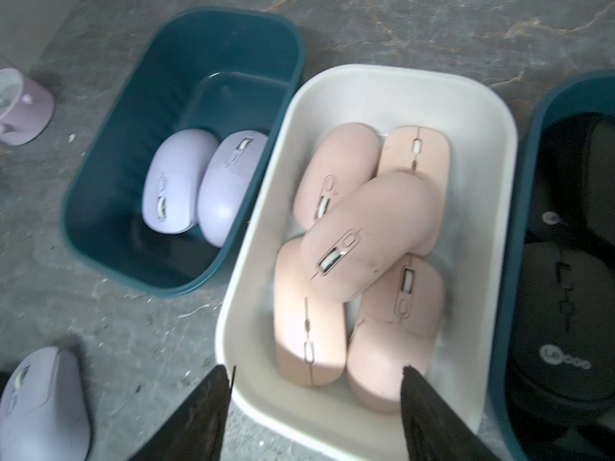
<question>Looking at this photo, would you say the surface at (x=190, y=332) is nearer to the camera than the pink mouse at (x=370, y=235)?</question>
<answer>no</answer>
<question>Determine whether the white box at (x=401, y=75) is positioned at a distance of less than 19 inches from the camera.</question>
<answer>yes</answer>
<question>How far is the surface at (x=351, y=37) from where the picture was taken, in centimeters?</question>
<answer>29.2 centimeters</answer>
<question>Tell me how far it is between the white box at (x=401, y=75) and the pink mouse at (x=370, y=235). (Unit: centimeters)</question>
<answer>11.8 centimeters</answer>
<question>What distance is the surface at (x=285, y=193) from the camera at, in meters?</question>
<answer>0.216 meters</answer>
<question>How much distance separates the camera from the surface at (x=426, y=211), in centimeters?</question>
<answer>18.3 centimeters</answer>
